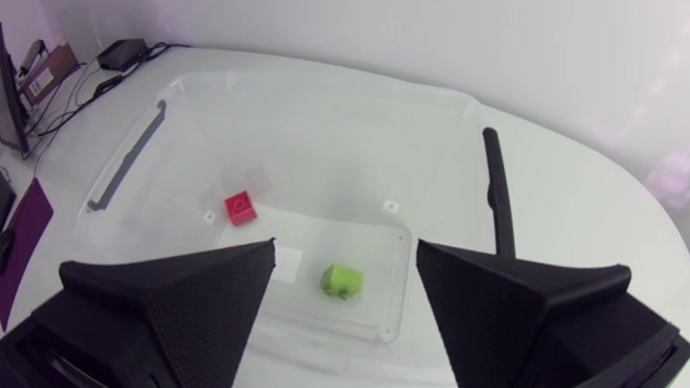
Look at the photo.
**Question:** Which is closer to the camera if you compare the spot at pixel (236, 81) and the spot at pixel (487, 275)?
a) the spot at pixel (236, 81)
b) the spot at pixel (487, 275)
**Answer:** b

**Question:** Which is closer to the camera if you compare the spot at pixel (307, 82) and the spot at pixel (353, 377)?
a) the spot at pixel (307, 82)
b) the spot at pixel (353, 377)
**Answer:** a

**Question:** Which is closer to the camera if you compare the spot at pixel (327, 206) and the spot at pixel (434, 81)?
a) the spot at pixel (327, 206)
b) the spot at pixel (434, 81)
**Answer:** a

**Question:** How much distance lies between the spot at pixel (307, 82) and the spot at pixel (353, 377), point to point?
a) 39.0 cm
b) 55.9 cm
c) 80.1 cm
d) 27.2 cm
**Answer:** d

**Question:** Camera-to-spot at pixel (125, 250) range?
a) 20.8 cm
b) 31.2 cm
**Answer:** b

